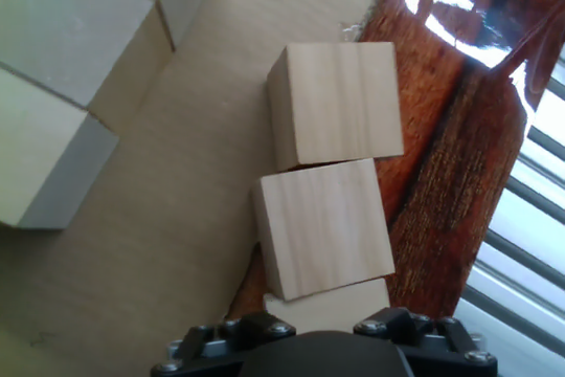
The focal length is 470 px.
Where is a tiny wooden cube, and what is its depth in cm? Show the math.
Location: (331, 79)
Endpoints: (328, 43), (340, 160)
Size in pixels = √((340 - 328)² + (160 - 43)²) = 118 px
Real size ≈ 6.0 cm
Depth = focal length · real size / size in pixels = 470 · 6.0 / 118 = 23.9 cm
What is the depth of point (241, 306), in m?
0.28
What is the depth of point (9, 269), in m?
0.26
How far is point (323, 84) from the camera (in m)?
0.24
